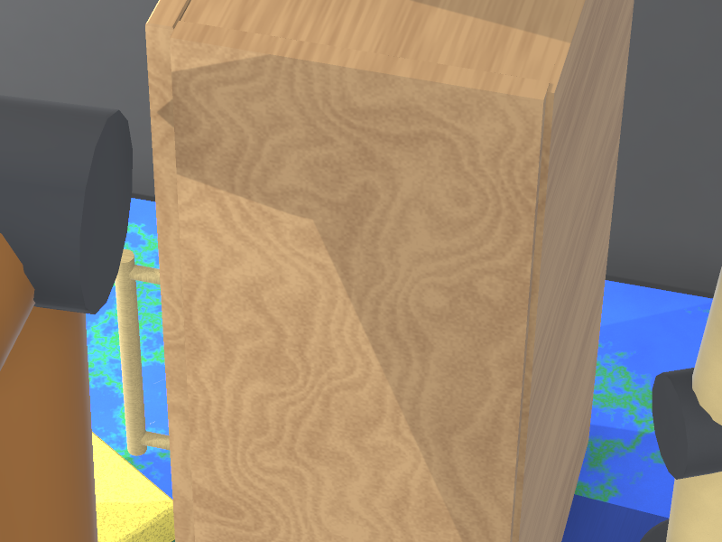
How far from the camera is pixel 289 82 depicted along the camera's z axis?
1.133 metres

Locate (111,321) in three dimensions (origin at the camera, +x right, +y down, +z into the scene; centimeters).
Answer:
(-17.3, 3.5, 171.8)

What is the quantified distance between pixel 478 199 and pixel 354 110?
7.2 cm

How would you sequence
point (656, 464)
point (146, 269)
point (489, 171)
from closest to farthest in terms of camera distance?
point (489, 171)
point (146, 269)
point (656, 464)

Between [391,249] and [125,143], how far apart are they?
0.449 ft

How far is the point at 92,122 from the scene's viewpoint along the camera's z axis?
1.111 meters

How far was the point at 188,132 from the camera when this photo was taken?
116.9 cm

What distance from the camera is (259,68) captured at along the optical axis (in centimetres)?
113.2

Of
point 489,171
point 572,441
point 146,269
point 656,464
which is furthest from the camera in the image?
point 656,464

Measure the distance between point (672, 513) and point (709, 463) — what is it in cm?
8.1

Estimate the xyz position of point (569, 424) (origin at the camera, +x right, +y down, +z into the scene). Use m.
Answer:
(0.125, 0.091, 1.478)

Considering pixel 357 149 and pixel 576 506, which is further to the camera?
pixel 576 506

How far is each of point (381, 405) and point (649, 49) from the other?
0.476 m

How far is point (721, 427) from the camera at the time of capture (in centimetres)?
139.7

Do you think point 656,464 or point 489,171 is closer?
point 489,171

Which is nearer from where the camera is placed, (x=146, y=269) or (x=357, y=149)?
(x=357, y=149)

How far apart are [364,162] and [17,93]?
70.3 cm

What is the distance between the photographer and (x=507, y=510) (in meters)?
1.283

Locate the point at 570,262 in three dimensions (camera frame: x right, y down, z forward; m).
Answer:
(0.111, -0.005, 1.312)

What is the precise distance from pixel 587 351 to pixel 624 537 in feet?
0.451

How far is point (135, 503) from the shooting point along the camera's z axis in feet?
5.054

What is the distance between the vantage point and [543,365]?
127.1 cm

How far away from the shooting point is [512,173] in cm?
113.5
